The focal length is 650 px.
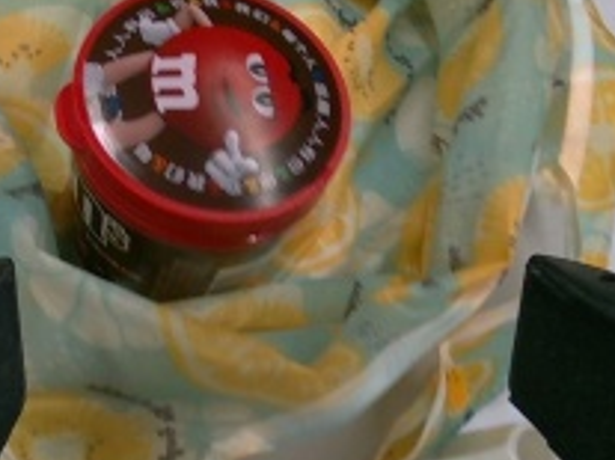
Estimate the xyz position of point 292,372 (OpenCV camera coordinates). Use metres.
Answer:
(-0.004, 0.032, 0.145)

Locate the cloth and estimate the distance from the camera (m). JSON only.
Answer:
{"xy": [236, 336], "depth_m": 0.141}

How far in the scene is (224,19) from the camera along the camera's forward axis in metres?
0.151

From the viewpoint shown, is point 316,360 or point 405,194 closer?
point 316,360

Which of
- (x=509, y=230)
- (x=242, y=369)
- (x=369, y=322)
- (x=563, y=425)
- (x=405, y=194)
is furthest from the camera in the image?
(x=405, y=194)

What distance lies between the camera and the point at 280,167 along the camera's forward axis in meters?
0.141

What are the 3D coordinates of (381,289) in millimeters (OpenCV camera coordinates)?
(19, 16, 177)

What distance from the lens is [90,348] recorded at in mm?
135

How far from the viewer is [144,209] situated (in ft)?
0.430

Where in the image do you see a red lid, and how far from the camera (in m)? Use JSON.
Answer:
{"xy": [206, 114], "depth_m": 0.139}

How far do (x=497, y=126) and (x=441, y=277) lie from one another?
0.154ft

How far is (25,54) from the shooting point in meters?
0.190

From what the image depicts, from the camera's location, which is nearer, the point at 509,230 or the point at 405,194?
the point at 509,230

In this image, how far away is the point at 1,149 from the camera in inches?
5.67

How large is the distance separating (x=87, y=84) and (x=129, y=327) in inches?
2.08

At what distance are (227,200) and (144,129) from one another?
23mm

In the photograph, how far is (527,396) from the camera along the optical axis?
0.323 ft

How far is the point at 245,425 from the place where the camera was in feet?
0.497

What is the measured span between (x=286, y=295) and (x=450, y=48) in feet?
0.419
